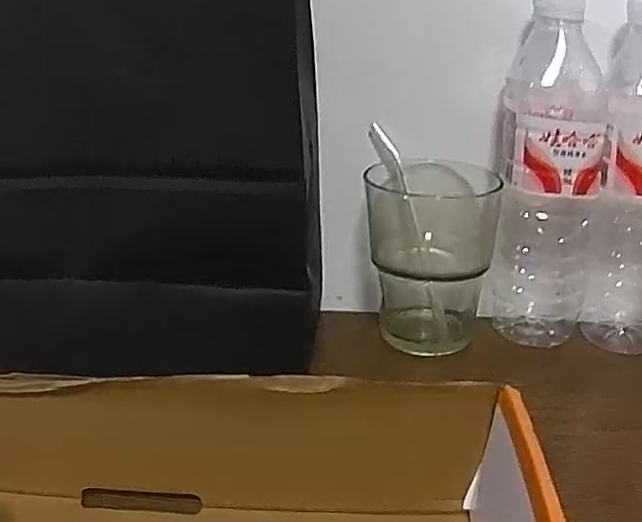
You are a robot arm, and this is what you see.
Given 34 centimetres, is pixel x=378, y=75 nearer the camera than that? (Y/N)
N
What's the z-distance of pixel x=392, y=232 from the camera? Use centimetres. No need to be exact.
Roughly 44 centimetres.
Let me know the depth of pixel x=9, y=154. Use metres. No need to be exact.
It's roughly 0.40 metres from the lens.
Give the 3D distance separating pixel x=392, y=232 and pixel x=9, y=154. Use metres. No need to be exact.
I get 0.23 metres.
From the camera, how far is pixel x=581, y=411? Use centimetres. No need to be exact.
Looks like 41 centimetres.
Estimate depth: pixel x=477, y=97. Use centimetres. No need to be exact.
Somewhere near 48 centimetres.
